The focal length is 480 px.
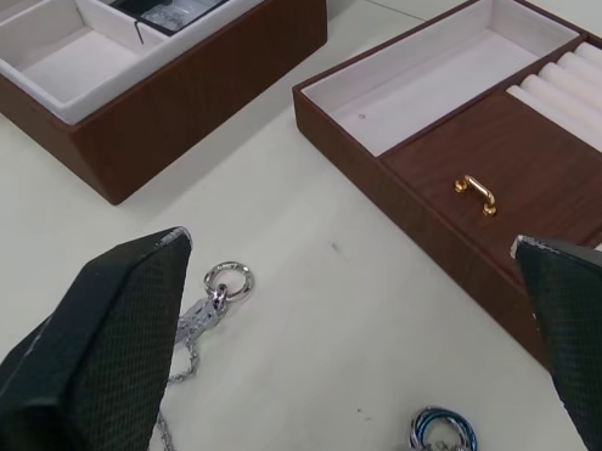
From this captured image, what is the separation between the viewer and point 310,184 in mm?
241

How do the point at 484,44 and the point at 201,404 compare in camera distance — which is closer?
the point at 201,404

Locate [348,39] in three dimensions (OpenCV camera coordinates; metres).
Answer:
(0.031, -0.122, 0.306)

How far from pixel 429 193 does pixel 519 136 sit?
5.7 cm

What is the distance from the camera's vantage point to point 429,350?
18.7 cm

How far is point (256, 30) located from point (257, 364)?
17.0 cm

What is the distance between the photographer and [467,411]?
0.568 feet

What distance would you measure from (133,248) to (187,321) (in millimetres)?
124

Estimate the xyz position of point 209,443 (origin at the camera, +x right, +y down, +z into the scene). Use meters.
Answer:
(-0.033, 0.079, 0.177)

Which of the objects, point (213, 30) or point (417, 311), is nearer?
point (417, 311)

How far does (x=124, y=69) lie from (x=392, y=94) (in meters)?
0.140

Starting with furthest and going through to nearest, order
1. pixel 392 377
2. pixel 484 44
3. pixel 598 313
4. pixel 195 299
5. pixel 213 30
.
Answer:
1. pixel 484 44
2. pixel 213 30
3. pixel 195 299
4. pixel 392 377
5. pixel 598 313

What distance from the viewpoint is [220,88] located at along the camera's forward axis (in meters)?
0.253

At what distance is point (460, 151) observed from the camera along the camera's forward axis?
209 millimetres

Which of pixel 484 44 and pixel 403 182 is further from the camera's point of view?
pixel 484 44

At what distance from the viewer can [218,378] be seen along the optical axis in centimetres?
18.9

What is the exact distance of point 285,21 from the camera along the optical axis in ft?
0.867

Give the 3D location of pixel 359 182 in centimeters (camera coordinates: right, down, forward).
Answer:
(2.8, -2.1, 23.2)

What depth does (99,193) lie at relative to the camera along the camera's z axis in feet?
0.812

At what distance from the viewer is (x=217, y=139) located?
26.4 centimetres

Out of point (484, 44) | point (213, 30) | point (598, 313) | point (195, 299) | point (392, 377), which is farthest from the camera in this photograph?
point (484, 44)

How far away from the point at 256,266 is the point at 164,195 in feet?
0.218

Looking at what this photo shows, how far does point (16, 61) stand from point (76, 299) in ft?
0.999
